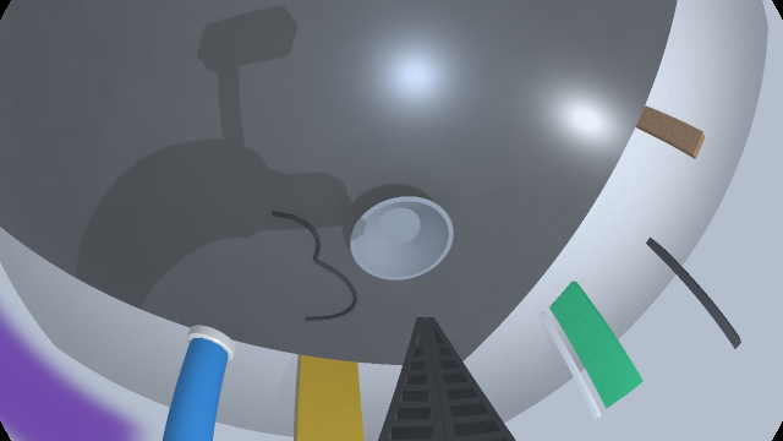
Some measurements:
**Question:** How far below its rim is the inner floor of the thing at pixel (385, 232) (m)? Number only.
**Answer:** 0.028

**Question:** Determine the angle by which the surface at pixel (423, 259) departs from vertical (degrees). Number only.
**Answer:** 38

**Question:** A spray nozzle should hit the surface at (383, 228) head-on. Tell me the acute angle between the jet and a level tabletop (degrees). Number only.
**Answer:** 87

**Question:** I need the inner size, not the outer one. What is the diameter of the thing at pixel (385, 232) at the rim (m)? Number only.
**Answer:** 0.094

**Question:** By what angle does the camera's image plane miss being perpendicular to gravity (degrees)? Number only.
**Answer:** 34

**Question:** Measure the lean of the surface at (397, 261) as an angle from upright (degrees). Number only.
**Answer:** 41

